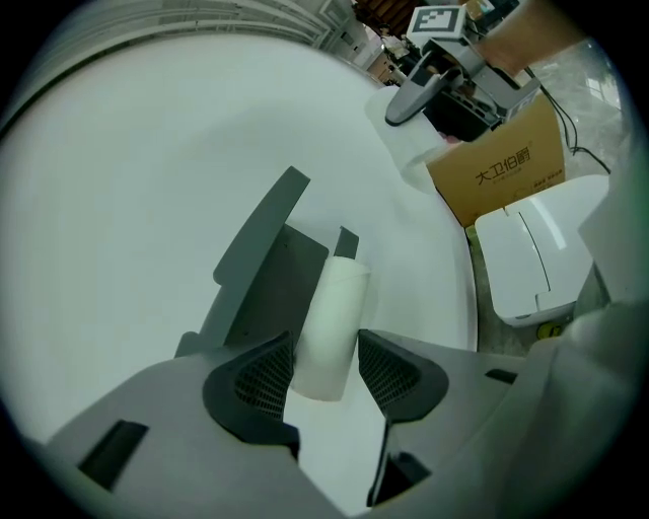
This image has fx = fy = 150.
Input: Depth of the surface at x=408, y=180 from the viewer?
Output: ~19.9 centimeters
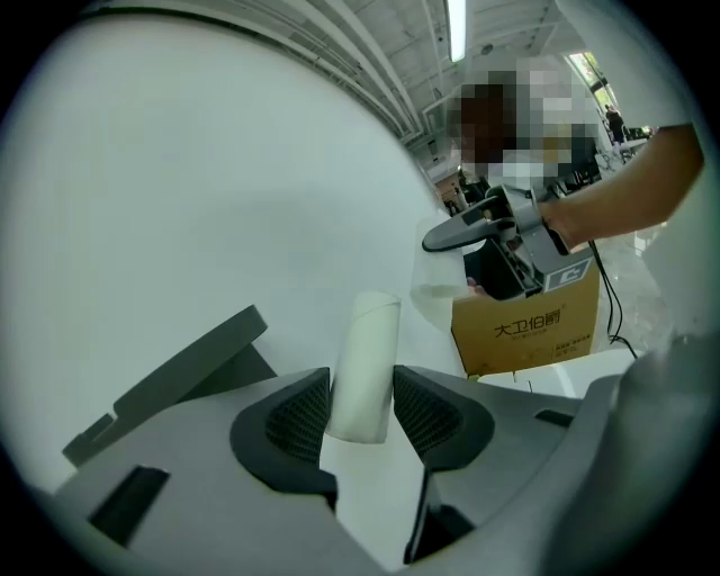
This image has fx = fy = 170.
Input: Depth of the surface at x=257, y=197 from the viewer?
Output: ~22.4 centimeters
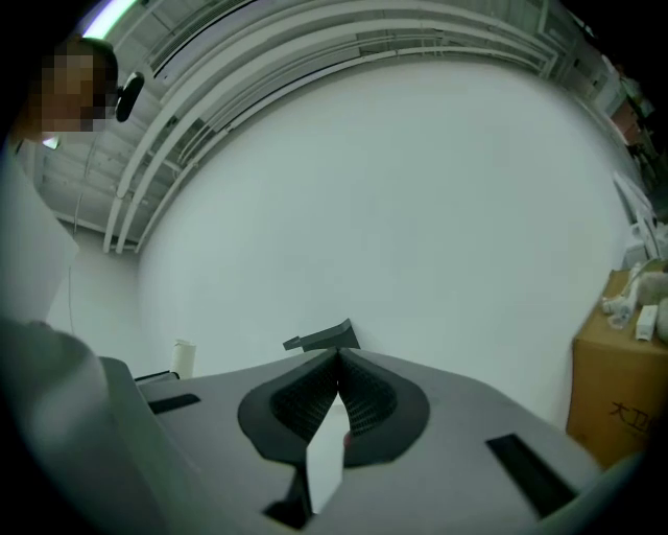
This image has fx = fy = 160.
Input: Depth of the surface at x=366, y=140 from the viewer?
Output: ~52.6 centimeters
